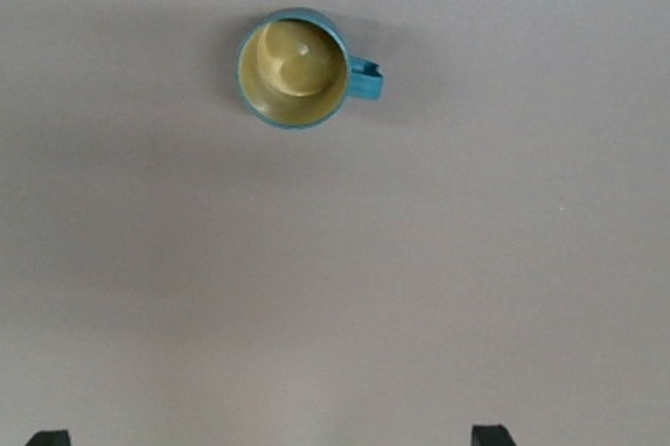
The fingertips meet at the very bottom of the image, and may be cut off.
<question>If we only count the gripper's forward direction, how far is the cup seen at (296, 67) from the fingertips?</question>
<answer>412 millimeters</answer>
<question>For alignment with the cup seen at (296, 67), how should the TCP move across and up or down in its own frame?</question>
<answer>3 millimeters left, 117 millimeters up</answer>
